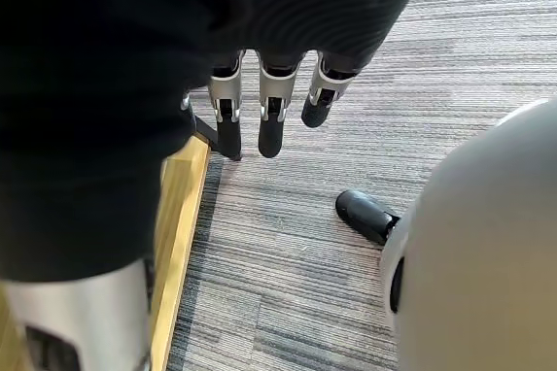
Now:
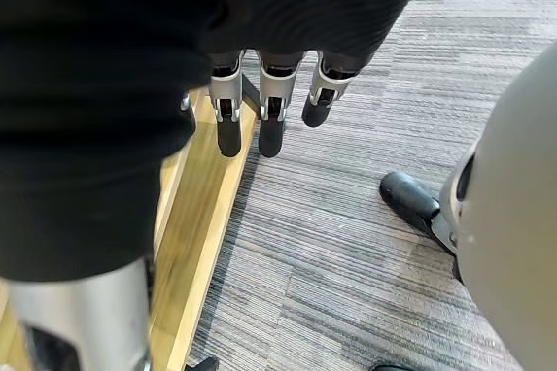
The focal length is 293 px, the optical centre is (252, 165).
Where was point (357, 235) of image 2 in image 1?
[319, 256]
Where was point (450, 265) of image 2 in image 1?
hidden
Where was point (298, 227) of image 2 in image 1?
[263, 254]
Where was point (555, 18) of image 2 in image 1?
[474, 37]
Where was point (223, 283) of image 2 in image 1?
[191, 322]
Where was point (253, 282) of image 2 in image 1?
[222, 317]
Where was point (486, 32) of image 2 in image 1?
[416, 54]
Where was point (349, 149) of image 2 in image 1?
[303, 171]
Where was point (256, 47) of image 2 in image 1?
on the gripper
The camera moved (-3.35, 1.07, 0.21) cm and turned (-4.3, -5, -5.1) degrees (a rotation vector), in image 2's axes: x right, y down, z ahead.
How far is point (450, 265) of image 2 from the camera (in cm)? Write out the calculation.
Same point in image 1: hidden, so can't triangulate
Estimated depth ≈ 47.3 cm
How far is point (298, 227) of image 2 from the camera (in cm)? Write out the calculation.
Same point in image 1: (263, 254)
Lens distortion: small
With the camera's turn undone = (263, 254) rotated by (4.3, 5, 5.1) degrees = (281, 233)
Shift in x = 281 - 298 = -17 px
Pixels from centre = 281 - 252 = 29 px
Depth = (focal length * move right - pixels from centre * move ahead) / shift = (293 * (-3.35) - 29 * 0.21) / (-17) = (-981.55 - 6.09) / (-17) = -987.64 / (-17) = 58.1 cm
